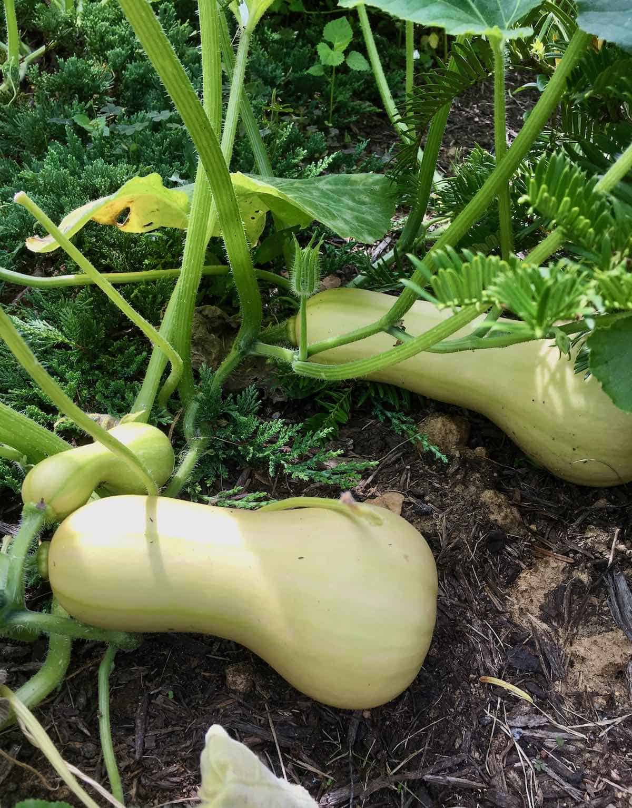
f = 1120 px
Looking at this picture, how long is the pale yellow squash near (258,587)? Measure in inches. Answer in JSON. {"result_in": 9.8}
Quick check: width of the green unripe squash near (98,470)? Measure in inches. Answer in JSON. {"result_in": 1.4}
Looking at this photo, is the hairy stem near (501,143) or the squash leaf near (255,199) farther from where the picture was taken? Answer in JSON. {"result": "squash leaf"}
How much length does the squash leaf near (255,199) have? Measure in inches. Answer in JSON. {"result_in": 10.7}
